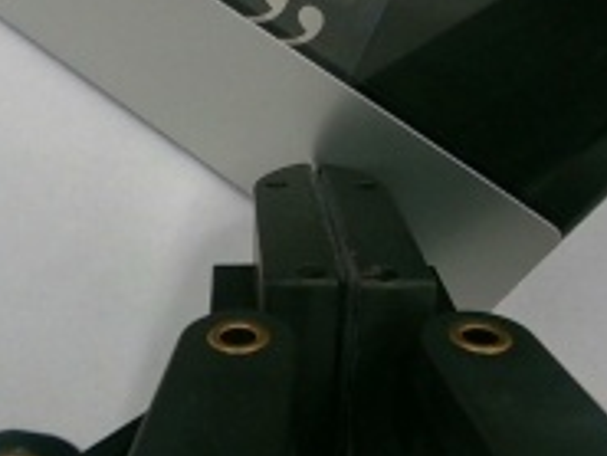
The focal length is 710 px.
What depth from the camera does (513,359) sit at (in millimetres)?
69

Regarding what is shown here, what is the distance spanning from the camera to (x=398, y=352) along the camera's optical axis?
0.078 meters

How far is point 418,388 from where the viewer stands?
0.238 ft

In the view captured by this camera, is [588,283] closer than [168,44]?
No

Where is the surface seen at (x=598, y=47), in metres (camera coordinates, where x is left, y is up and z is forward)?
(-0.030, 0.019, 0.076)

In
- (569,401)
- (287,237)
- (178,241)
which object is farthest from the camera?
(178,241)

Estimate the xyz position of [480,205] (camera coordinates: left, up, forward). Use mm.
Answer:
(-22, 3, 90)

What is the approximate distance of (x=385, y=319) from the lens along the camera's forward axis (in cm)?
7.6

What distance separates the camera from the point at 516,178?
8.7 centimetres

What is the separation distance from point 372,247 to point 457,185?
17mm

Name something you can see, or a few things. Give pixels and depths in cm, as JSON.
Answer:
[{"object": "silver bezel", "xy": [116, 47], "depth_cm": 10.5}]

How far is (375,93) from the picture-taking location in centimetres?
9.0

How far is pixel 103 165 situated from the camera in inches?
4.52

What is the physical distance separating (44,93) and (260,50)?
46mm

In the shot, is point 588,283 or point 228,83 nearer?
point 228,83

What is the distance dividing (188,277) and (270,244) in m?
0.030

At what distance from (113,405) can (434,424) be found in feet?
0.163

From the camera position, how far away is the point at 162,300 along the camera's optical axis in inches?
4.19
